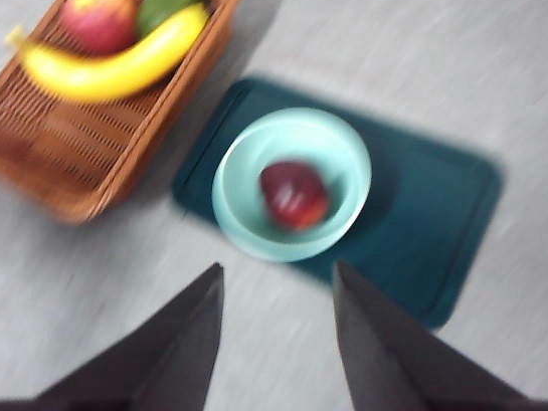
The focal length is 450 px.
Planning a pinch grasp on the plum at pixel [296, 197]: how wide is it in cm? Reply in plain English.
Side to side, the width of the plum at pixel [296, 197] is about 4.7 centimetres.

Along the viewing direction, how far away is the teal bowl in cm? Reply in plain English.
Relative to the camera, the teal bowl sits at a depth of 38.9 centimetres.

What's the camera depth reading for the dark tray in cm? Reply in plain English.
The camera is separated from the dark tray by 37.2 centimetres.

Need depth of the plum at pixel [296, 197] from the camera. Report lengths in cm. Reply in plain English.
The distance between the lens and the plum at pixel [296, 197] is 34.6 centimetres.

